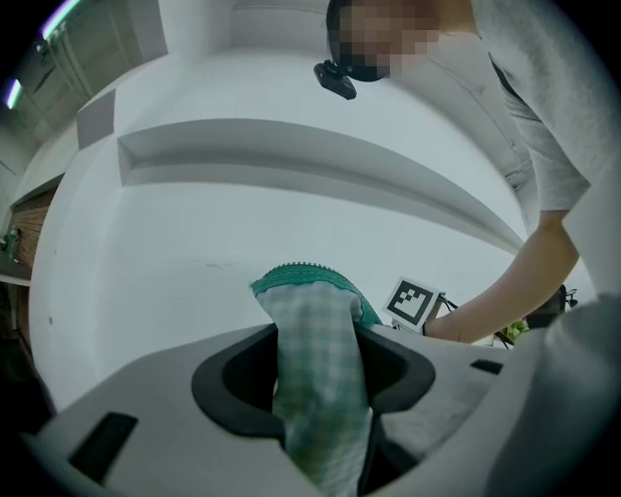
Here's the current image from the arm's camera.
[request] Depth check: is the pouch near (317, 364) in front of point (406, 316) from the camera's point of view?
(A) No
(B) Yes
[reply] B
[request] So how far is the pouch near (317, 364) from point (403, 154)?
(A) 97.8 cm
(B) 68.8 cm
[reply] B
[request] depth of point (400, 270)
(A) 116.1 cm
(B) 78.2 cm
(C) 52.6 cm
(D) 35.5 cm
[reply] C
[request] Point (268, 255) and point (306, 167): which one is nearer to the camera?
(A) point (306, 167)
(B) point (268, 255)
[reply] B
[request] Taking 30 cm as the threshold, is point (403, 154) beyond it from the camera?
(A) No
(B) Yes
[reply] B
